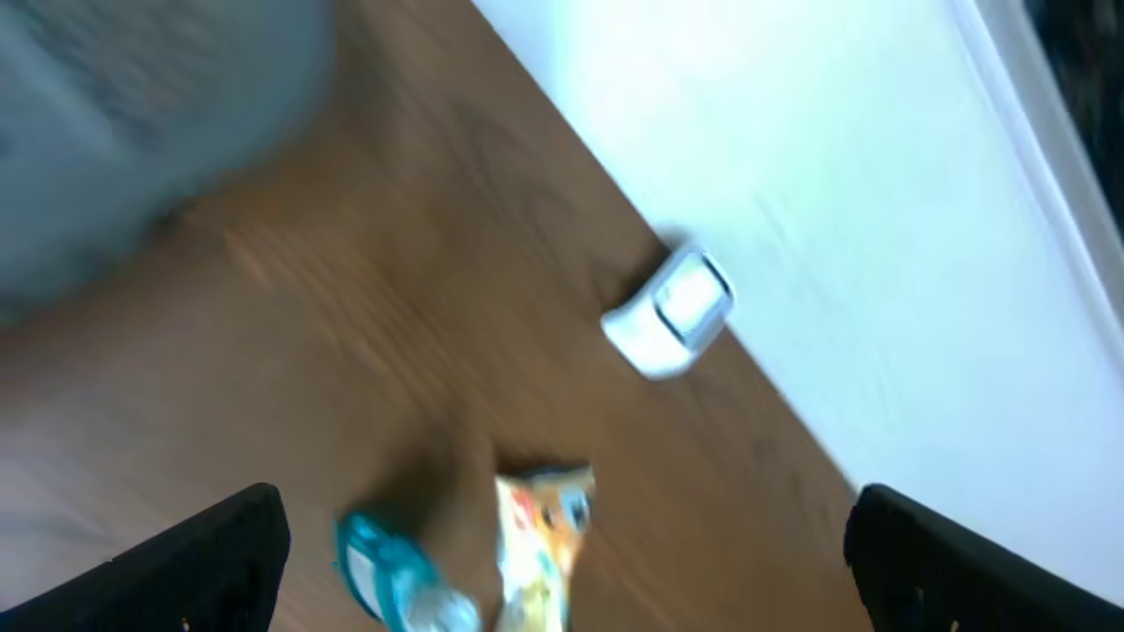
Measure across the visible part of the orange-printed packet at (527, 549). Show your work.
Physical size ≈ 7.0 cm
Edge pixels: (501, 549), (578, 549)
Size in pixels = 578 - 501 = 77 px
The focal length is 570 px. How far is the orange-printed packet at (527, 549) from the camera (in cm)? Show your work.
Distance = focal length · physical size / size in pixels = 570 · 7.0 / 77 = 51.8 cm
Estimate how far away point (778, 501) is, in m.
0.76
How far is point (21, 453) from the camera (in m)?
0.34
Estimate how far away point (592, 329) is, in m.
0.61
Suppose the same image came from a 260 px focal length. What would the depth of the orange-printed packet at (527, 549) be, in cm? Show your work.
Distance = focal length · physical size / size in pixels = 260 · 7.0 / 77 = 23.6 cm
